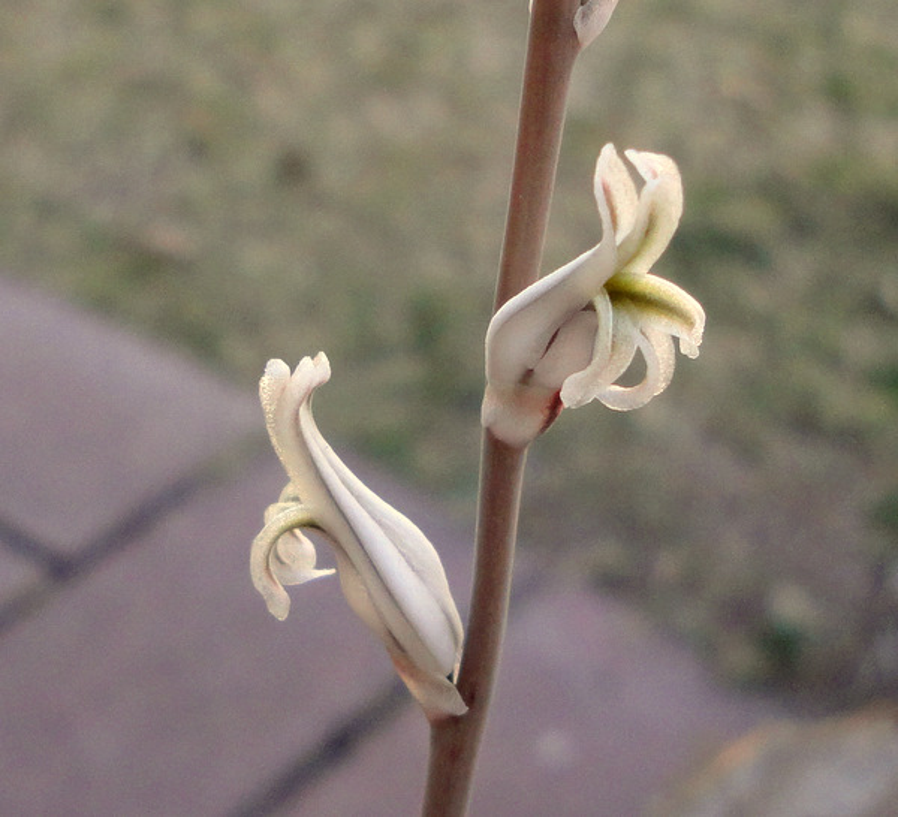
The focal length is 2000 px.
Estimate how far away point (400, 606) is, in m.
0.083
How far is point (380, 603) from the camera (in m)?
0.083
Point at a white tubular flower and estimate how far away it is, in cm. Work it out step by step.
Location: (358, 543)
Endpoints: (259, 385), (457, 714)
Apparent size = sqrt((457 - 259)**2 + (714 - 385)**2) = 384 px
True size ~ 1.6 cm
Distance = focal length * true size / apparent size = 2000 * 1.6 / 384 = 8.3 cm
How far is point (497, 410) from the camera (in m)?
0.080
